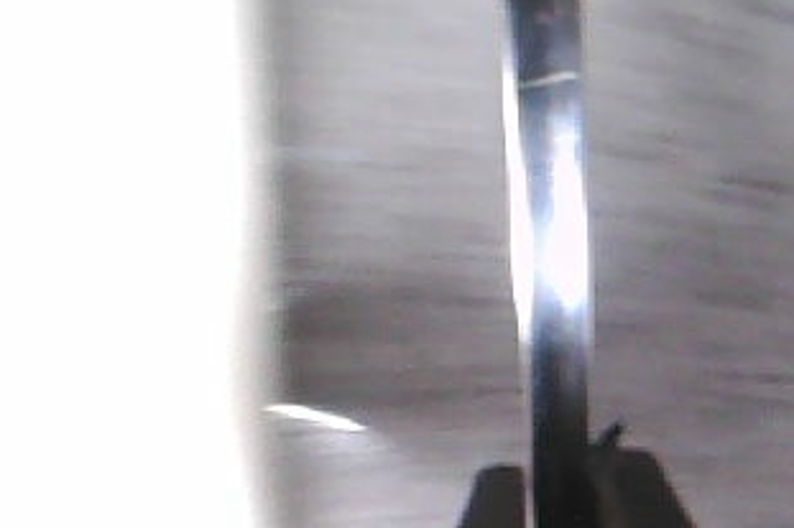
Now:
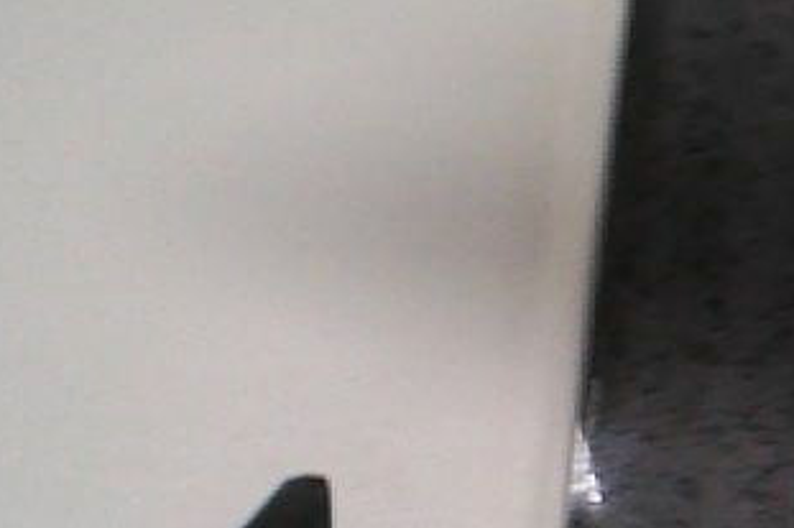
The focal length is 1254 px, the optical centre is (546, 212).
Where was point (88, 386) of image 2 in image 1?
out of view
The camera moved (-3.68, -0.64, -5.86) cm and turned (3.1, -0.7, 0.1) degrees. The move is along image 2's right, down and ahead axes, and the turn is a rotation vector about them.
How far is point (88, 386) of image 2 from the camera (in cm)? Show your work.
In image 1: out of view, so can't triangulate
Depth: about 21.8 cm
